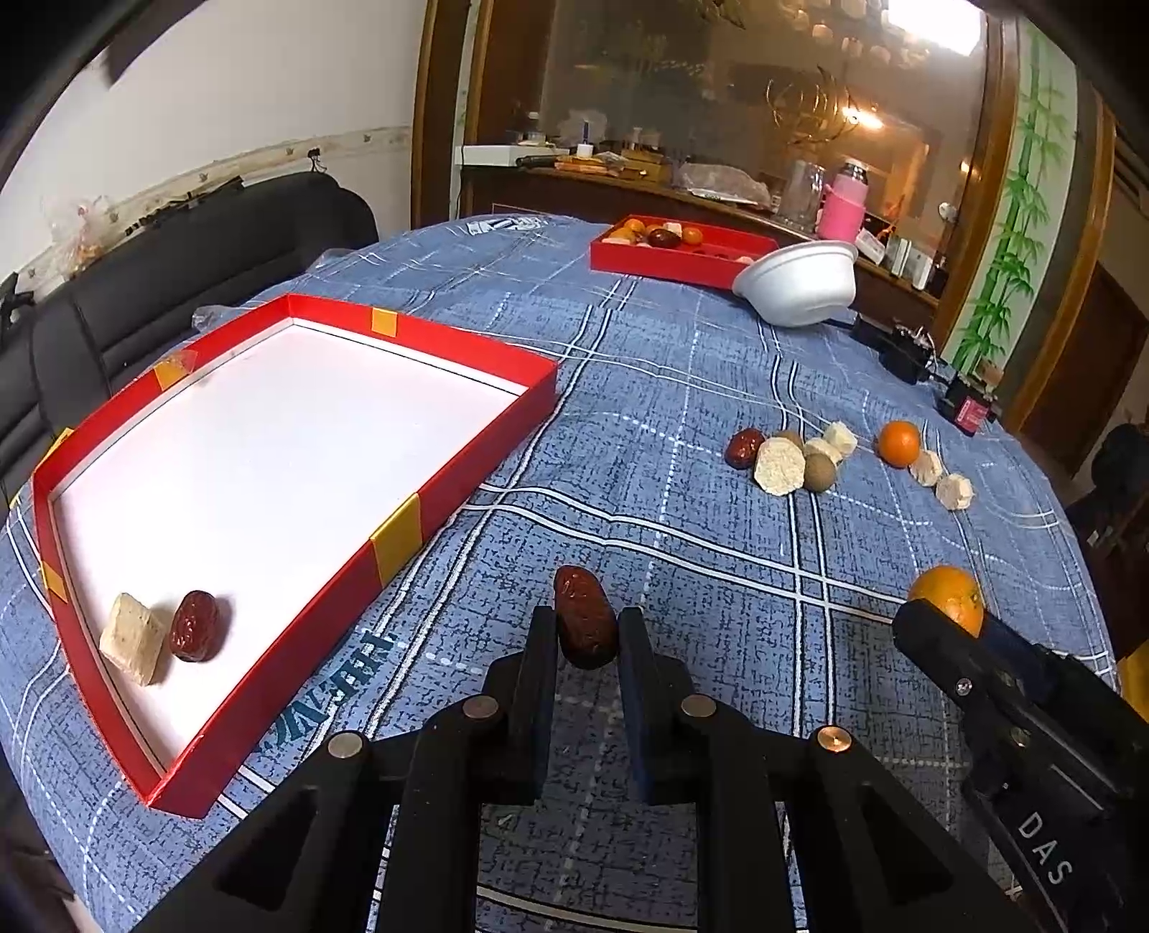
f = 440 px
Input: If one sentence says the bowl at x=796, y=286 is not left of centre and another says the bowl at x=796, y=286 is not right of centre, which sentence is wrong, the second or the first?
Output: the second
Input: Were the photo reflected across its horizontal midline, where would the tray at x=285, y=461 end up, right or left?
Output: left
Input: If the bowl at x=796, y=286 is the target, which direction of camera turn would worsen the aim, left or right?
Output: left
